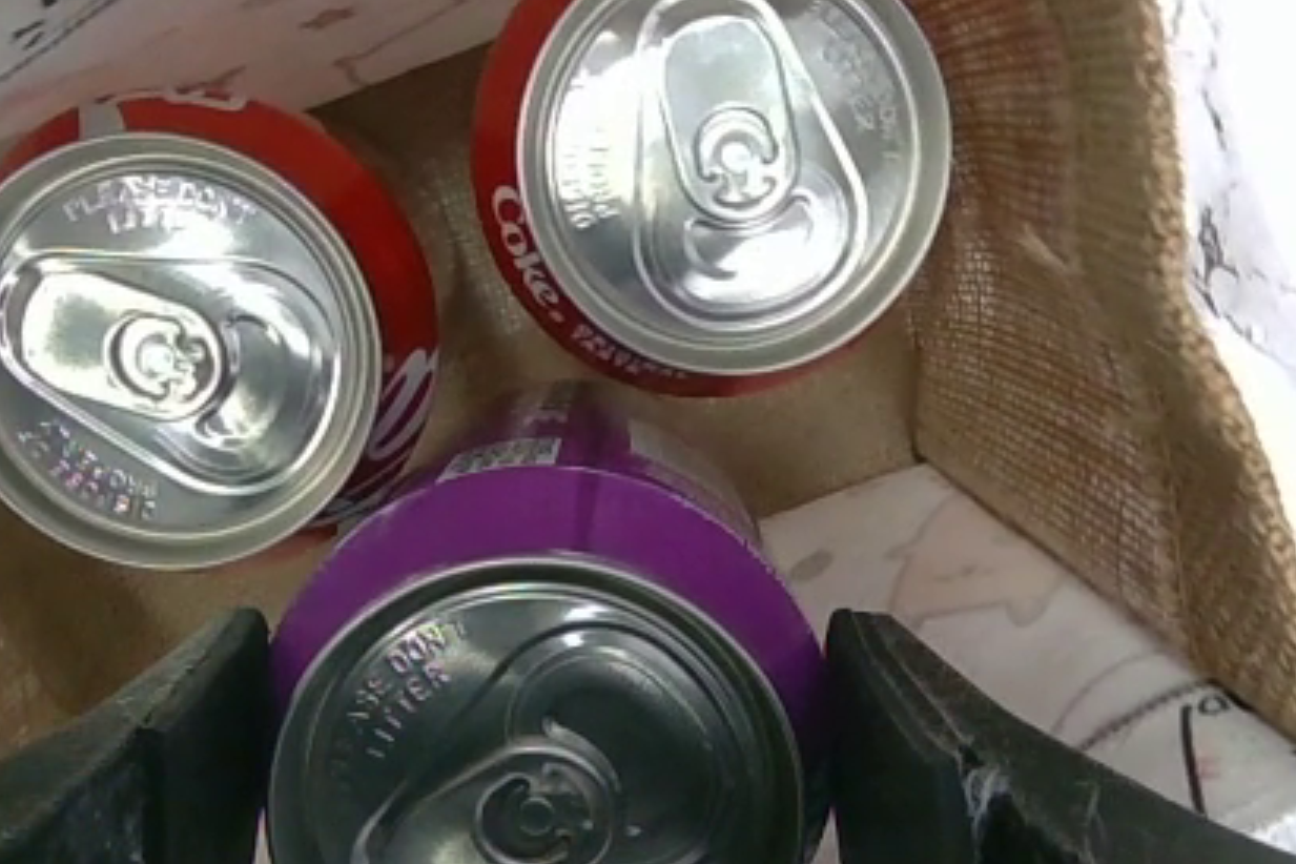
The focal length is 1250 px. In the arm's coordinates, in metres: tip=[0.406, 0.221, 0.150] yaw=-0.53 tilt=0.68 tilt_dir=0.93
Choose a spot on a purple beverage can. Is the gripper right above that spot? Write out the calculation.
Purple beverage can: at (543, 818)
Spot straight below the gripper: (557, 631)
Offset right in the image ≈ -0.003 m
Offset up in the image ≈ -0.010 m
Image right, in the arm's axes = (cos(yaw), sin(yaw)) = (cos(-0.53), sin(-0.53)) = (0.863, -0.506)
Image up, in the arm's axes = (-sin(yaw), cos(yaw)) = (0.506, 0.863)
Move = offset right · image right + offset up · image up = -0.003 · (0.863, -0.506) + (-0.010) · (0.506, 0.863) = (-0.008, -0.007) m
Target = tip + move = (0.406, 0.221) + (-0.008, -0.007) = (0.398, 0.214) m
Length of the move = √((-0.008)² + (-0.007)²) = 0.011 m
Lined up (within 0.02 m)? 0.011 < 0.02, so yes
